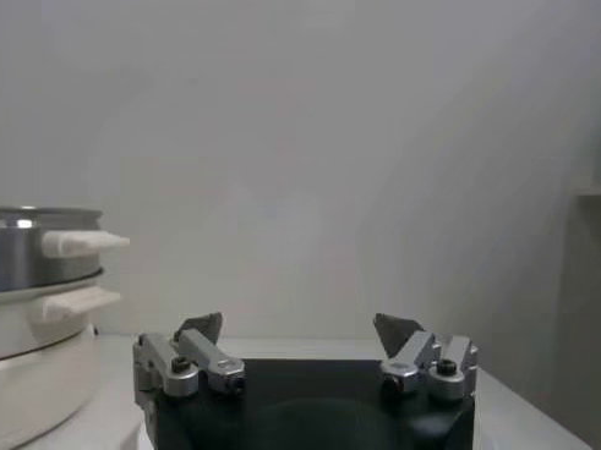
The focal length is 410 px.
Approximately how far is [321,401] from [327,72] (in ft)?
2.246

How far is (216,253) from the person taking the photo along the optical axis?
72.5 centimetres

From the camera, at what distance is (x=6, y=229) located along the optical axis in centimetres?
32.6

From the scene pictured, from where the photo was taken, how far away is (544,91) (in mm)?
759

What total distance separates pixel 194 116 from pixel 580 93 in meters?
0.706

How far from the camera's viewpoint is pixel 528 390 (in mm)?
766

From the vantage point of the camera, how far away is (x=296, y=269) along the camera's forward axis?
0.734 m

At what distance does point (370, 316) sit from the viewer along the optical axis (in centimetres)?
74.5

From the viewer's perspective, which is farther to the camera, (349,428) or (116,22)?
(116,22)

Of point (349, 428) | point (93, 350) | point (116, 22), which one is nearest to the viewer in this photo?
point (349, 428)

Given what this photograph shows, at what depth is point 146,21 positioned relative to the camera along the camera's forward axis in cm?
71.6

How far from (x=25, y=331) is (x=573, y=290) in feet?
2.830

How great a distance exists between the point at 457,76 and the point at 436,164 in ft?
0.536

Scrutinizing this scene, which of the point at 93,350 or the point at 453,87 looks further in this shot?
the point at 453,87

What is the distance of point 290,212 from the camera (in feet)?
2.406

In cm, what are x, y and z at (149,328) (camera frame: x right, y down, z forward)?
(-27.1, 18.6, 71.4)

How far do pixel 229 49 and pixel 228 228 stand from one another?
1.051ft

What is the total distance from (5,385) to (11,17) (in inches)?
27.16

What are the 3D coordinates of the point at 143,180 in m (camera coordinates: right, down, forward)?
(-0.283, -0.080, 0.719)

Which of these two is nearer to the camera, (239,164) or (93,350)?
(93,350)

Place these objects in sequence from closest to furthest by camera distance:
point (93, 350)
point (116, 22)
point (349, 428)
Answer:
point (349, 428)
point (93, 350)
point (116, 22)

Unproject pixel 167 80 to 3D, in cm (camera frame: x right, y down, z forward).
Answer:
(-24.0, -26.1, 72.0)

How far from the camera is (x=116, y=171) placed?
2.352 ft
